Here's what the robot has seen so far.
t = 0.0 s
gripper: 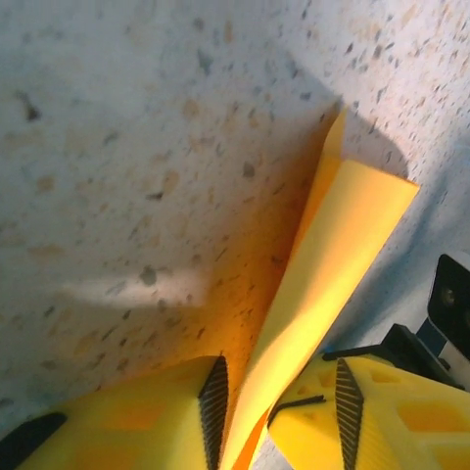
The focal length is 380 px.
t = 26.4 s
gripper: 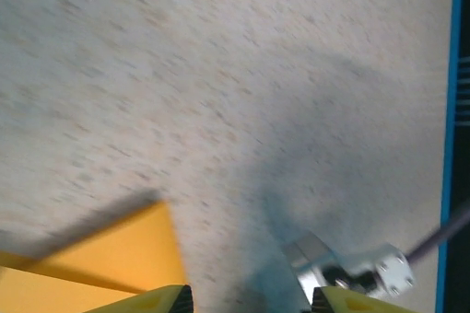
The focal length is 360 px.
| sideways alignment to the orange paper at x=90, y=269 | 2.8 inches to the left. |
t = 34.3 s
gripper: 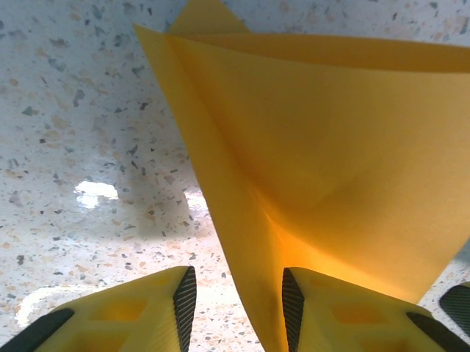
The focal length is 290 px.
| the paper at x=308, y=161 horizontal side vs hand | Right. |
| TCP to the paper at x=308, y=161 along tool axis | 0.9 inches. |
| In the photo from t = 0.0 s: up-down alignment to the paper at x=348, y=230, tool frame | 1.1 inches up. |
